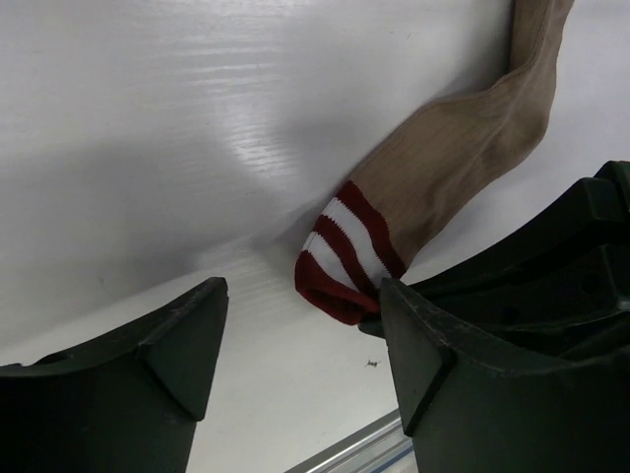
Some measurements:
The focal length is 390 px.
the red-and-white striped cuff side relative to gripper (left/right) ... right
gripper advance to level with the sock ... 8 cm
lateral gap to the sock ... 8 cm right
